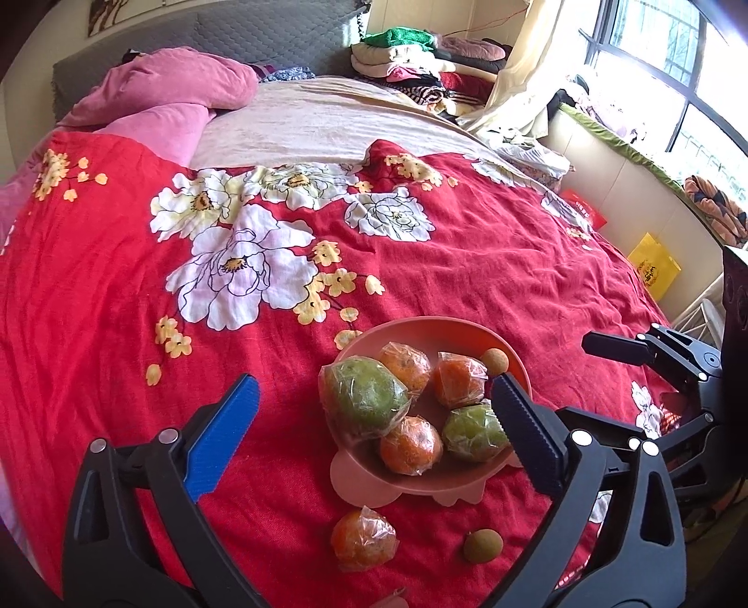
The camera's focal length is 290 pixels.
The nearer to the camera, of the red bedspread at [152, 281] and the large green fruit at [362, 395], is the large green fruit.
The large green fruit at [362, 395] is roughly 5.2 cm across.
